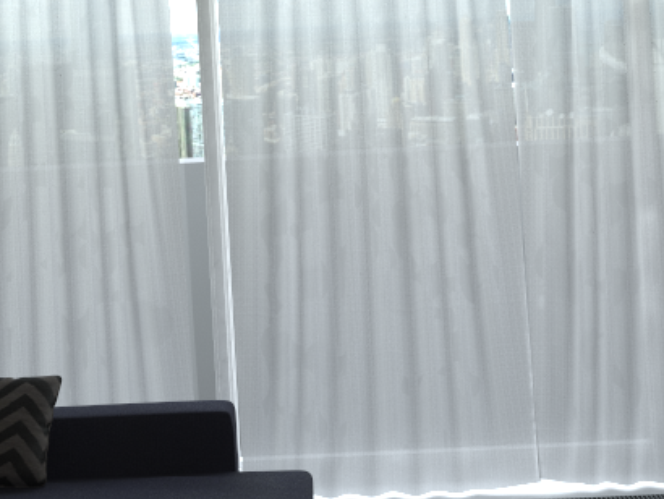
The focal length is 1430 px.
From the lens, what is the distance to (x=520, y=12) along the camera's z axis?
5434 mm

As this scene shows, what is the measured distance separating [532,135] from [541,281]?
557mm

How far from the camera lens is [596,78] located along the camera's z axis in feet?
18.0

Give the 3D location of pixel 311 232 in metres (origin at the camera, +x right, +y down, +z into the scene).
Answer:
(-0.08, -0.07, 5.57)

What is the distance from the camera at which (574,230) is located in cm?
553

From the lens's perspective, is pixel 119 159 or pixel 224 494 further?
pixel 119 159

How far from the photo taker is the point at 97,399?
5672 mm

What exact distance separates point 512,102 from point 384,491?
1554 millimetres

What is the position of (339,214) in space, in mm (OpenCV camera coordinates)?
(27, -134, 5494)

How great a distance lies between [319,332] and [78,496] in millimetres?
1283

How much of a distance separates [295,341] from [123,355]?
2.21 feet

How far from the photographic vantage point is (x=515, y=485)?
18.6ft

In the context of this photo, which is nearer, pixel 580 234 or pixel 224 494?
pixel 224 494

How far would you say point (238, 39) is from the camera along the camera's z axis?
5.41m

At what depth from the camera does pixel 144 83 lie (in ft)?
18.0

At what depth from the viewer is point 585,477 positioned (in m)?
5.67

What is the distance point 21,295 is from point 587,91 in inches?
91.1

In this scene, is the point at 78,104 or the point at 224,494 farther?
the point at 78,104

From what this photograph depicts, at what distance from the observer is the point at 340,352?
18.3ft

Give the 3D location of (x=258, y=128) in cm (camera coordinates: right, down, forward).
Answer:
(-28, -46, 550)

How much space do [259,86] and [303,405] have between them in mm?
1221
